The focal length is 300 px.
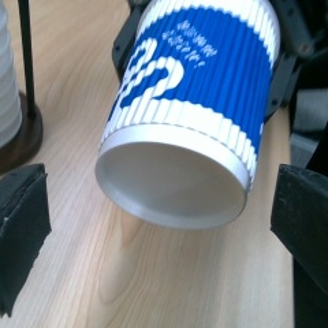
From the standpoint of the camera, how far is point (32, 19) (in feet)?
1.206

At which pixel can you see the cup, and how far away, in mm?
(181,130), 100 mm

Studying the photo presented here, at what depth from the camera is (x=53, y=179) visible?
0.234 meters

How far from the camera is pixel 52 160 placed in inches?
9.62

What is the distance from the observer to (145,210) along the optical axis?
13.2cm

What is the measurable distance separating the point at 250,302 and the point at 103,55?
0.995 feet

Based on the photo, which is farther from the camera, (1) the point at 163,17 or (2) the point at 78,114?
(2) the point at 78,114

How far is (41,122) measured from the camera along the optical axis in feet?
0.832

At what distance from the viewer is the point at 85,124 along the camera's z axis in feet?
0.918

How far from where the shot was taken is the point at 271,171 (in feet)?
1.002

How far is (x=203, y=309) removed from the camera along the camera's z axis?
0.204 m

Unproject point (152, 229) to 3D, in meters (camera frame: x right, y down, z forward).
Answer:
(-0.010, 0.050, 0.231)

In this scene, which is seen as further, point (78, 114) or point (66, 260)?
point (78, 114)

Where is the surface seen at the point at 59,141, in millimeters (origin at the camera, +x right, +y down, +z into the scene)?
(-95, -20, 259)

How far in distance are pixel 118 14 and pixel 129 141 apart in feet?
1.302

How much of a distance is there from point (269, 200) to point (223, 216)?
175mm

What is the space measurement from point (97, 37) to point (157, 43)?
29.8 cm

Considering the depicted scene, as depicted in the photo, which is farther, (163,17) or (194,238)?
(194,238)
